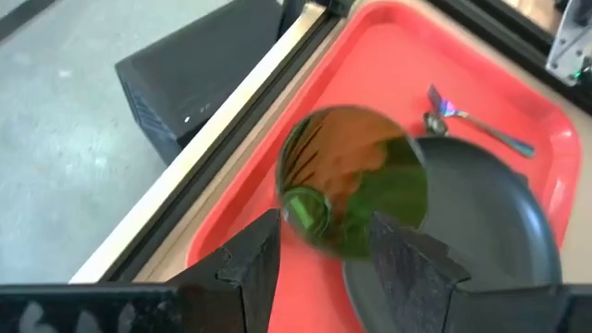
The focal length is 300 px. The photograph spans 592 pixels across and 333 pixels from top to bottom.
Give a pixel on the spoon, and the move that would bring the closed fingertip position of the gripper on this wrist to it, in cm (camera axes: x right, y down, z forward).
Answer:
(440, 124), offset (16.5, -7.6, 25.8)

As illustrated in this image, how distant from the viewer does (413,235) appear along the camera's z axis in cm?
8.3

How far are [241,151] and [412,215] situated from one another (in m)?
0.201

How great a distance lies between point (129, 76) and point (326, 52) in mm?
522

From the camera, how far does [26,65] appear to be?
1146mm

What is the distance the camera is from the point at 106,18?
1.269 m

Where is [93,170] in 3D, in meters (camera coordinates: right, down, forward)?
(-0.739, 0.002, 1.074)

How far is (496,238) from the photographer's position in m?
0.345

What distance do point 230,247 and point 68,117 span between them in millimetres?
1357

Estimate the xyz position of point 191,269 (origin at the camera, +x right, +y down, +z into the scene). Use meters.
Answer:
(-0.023, 0.021, 0.064)

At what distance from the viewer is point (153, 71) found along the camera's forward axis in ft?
2.242

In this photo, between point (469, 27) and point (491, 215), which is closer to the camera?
point (491, 215)

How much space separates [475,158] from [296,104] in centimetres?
22.7

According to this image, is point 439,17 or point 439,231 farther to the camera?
point 439,17

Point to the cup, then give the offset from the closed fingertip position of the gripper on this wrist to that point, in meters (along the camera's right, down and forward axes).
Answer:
[353,180], offset (0.025, -0.012, 0.081)

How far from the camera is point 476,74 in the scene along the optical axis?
16.53 inches

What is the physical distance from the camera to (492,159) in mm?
359

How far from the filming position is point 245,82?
346 mm

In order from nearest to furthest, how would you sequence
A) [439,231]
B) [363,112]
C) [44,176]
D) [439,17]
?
[363,112], [439,231], [439,17], [44,176]
